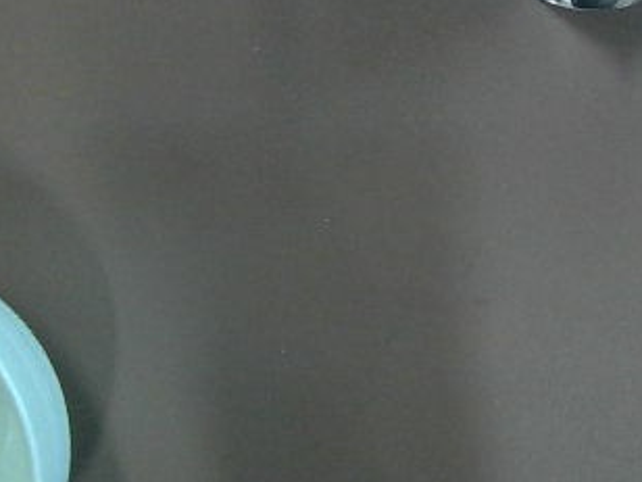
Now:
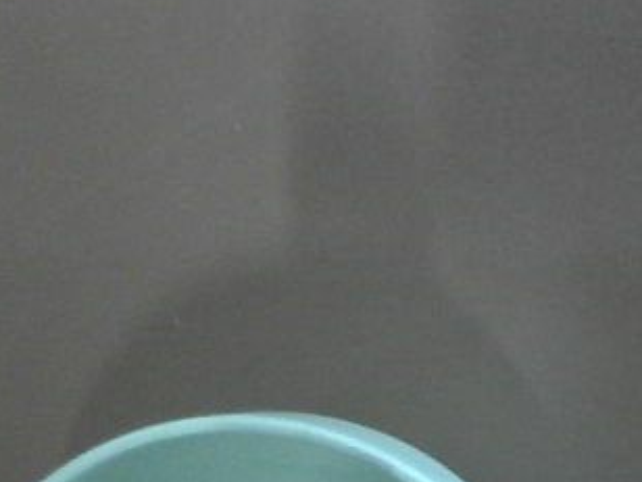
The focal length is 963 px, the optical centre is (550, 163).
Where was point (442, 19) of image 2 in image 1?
out of view
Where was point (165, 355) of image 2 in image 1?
out of view
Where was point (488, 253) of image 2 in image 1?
[35, 122]
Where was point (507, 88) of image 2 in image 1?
out of view
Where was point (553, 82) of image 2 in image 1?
out of view
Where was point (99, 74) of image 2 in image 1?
out of view
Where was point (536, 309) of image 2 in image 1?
[73, 165]
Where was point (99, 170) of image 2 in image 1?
out of view
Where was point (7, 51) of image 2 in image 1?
out of view
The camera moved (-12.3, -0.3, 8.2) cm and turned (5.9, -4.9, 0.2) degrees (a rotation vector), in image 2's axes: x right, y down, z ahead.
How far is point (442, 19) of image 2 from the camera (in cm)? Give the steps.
Match in image 1: out of view, so can't triangulate
Estimated depth ≈ 24.3 cm
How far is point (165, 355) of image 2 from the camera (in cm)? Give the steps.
Match in image 1: out of view, so can't triangulate
Estimated depth ≈ 25.0 cm
